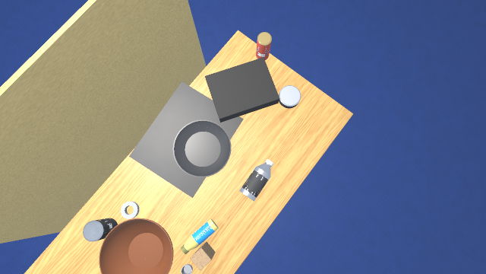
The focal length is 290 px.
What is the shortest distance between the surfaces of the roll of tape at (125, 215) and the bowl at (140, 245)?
About 4 cm.
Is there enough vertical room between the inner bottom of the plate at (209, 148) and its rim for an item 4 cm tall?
No.
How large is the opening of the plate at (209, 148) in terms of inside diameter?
About 21 cm.
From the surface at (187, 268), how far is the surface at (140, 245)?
About 18 cm.
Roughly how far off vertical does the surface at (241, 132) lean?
About 90°.
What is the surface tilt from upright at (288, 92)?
About 90°.
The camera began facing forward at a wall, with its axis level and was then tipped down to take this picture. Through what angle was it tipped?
About 78°.
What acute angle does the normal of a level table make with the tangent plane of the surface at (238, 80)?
About 90°.
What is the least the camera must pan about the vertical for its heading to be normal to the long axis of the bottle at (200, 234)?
About 40°.
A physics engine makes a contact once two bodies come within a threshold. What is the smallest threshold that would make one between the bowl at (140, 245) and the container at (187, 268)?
About 5 cm.
